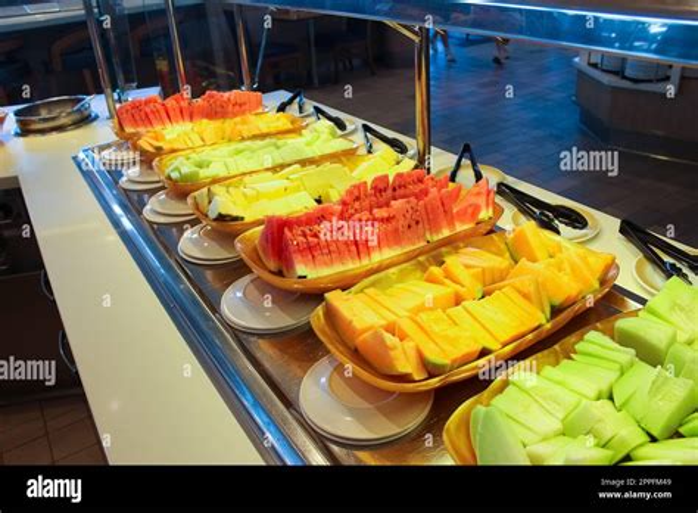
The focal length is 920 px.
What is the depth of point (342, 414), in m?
1.262
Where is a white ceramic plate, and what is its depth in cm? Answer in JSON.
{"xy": [358, 406], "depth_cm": 127.5}
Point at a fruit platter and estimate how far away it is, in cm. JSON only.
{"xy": [461, 308], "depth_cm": 133.3}
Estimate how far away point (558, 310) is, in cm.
136.9
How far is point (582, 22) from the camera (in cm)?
113.4
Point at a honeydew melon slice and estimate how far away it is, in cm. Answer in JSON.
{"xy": [547, 392], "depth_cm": 119.2}
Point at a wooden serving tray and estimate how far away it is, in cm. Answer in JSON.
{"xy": [461, 372], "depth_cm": 125.0}
